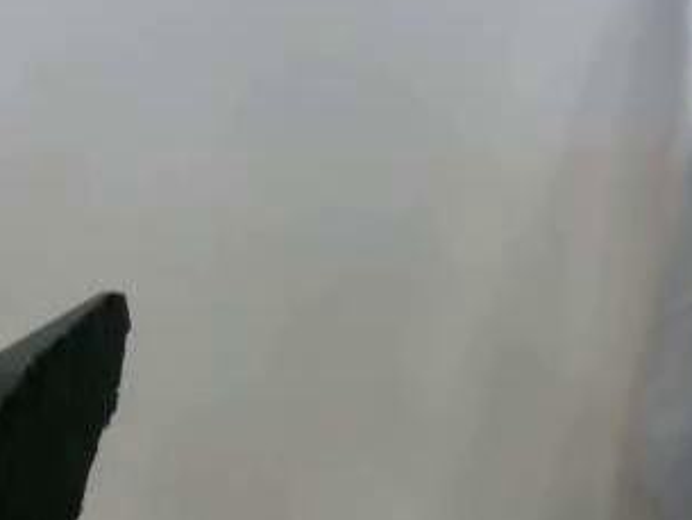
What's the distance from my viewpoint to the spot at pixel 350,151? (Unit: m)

approximately 0.393m

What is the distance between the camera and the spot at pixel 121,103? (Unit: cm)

approximately 37.6cm

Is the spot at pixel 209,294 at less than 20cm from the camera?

no

